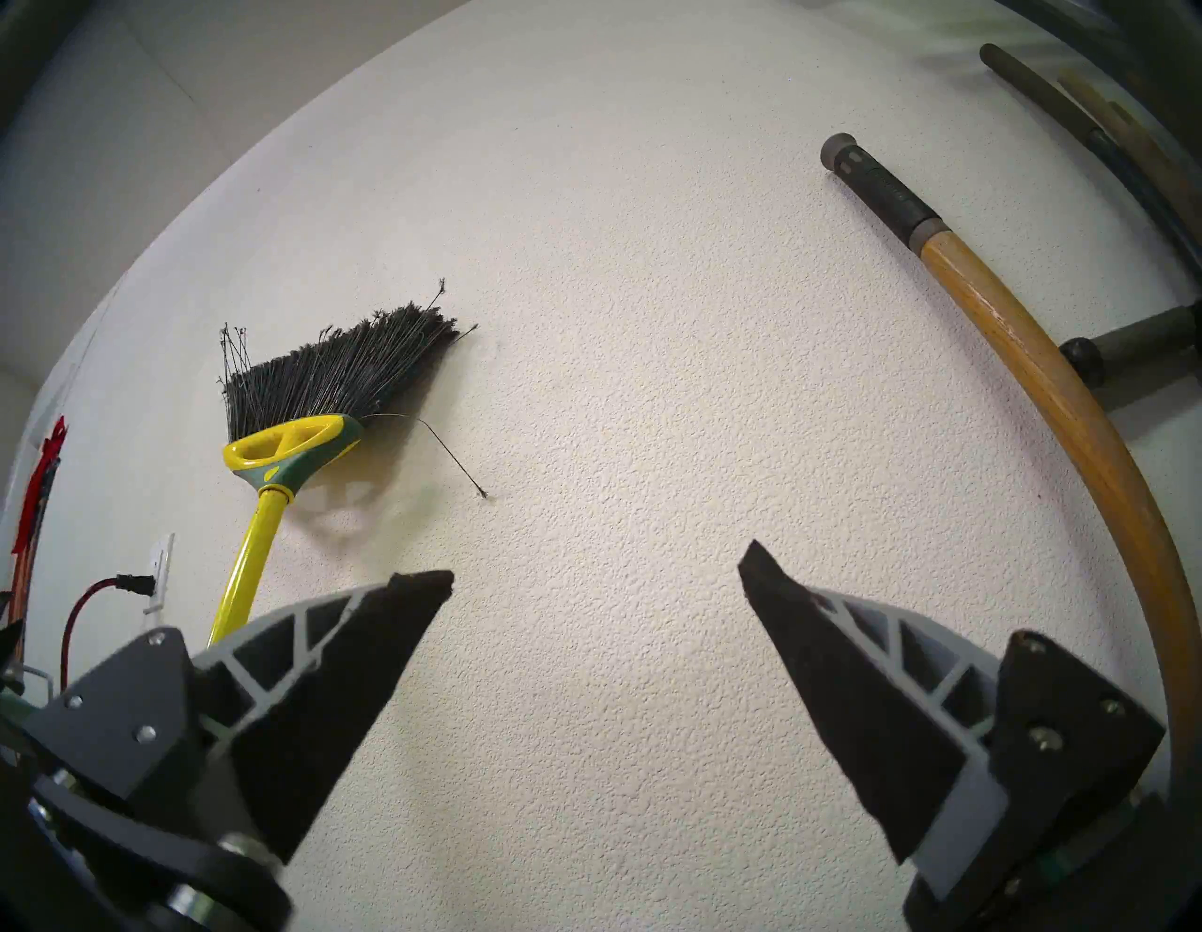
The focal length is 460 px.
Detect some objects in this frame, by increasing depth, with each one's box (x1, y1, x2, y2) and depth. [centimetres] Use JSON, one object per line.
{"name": "black tool handle", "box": [821, 133, 948, 254], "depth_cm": 33.0}
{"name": "yellow broom", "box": [209, 301, 458, 645], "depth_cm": 51.2}
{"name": "white wall outlet", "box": [143, 533, 175, 627], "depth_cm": 57.8}

